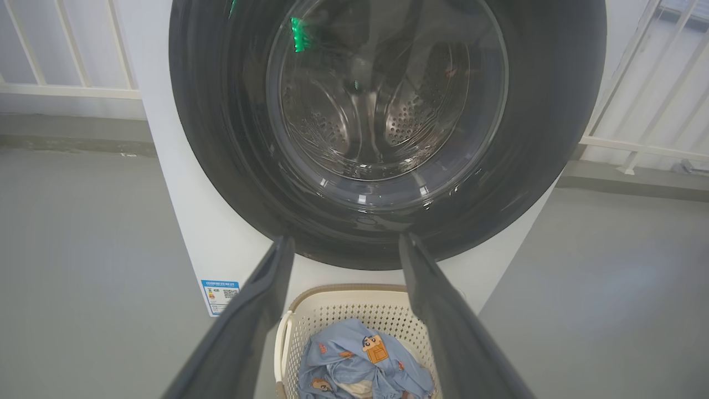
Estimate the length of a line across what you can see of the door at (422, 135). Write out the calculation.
Actual span ≈ 46.3 cm
Endpoints: (186, 135), (581, 135)
Span in pixels = 581 − 186 = 395 px
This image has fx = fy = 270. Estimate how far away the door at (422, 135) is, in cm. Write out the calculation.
Depth = focal length × actual span / span in pixels = 270 × 46.3 / 395 = 31.6 cm
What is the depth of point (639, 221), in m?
1.04
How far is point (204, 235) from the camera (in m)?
0.42
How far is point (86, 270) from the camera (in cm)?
59.8
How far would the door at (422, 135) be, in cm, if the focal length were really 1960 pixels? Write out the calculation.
Depth = focal length × actual span / span in pixels = 1960 × 46.3 / 395 = 229.7 cm
